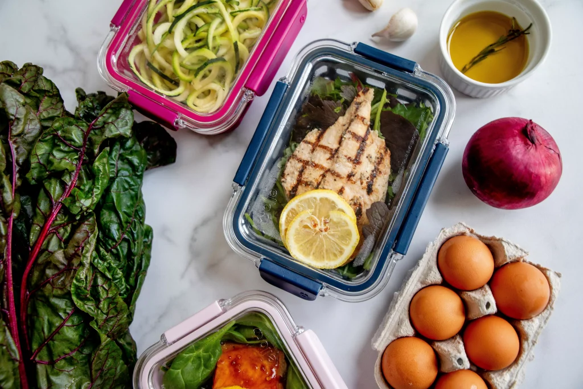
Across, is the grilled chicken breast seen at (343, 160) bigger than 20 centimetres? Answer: no
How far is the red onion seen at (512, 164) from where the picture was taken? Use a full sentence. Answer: The estimated depth of the red onion seen at (512, 164) from the camera is 50.0 centimetres.
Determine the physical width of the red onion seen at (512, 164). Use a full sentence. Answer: In reality, the red onion seen at (512, 164) is 7.7 centimetres wide.
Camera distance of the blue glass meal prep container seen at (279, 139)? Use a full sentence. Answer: The camera's distance to the blue glass meal prep container seen at (279, 139) comes out to 54.1 centimetres.
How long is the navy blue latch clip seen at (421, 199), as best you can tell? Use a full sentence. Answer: Measured end to end, the navy blue latch clip seen at (421, 199) is approximately 9.0 centimetres.
